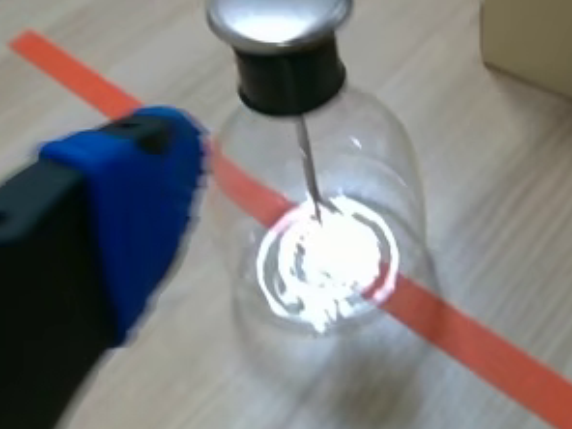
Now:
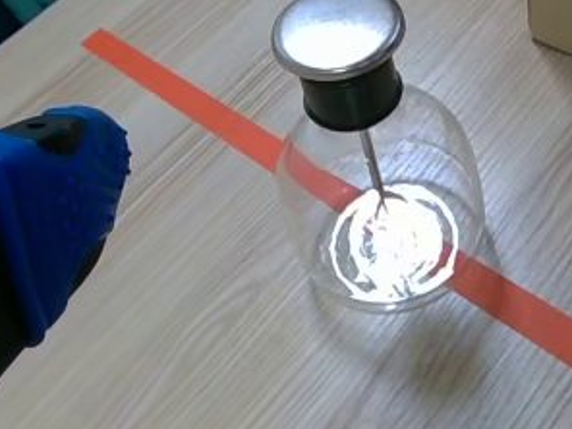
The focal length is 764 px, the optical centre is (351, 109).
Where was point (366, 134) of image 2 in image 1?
[304, 135]
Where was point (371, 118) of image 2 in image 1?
[310, 104]
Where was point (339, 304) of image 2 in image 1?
[262, 325]
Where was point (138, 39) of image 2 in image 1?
[68, 42]
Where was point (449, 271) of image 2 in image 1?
[385, 293]
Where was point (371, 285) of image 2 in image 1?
[300, 305]
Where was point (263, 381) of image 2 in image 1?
[172, 407]
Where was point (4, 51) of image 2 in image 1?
out of view
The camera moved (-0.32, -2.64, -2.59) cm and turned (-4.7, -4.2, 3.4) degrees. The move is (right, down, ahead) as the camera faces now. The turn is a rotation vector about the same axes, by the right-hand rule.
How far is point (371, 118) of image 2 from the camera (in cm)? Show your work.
Match in image 1: (310, 104)
Lens distortion: small
Without the rotation = (310, 104) rotated by (4.7, 4.2, -3.4) degrees = (364, 42)
Shift in y = 42 - 118 = -76 px
Pixels from centre = 42 - 109 = -67 px
Depth = (focal length * move down - pixels from centre * move ahead) / shift = (764 * (-2.64) - (-67) * (-2.59)) / (-76) = (-2016.96 - 173.53) / (-76) = -2190.49 / (-76) = 28.8 cm
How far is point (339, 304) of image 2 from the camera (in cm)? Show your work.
Match in image 1: (262, 325)
Lens distortion: small
Without the rotation = (262, 325) rotated by (4.7, 4.2, -3.4) degrees = (330, 261)
Shift in y = 261 - 304 = -43 px
Pixels from centre = 261 - 109 = 152 px
Depth = (focal length * move down - pixels from centre * move ahead) / shift = (764 * (-2.64) - 152 * (-2.59)) / (-43) = (-2016.96 - (-393.68)) / (-43) = -1623.28 / (-43) = 37.8 cm
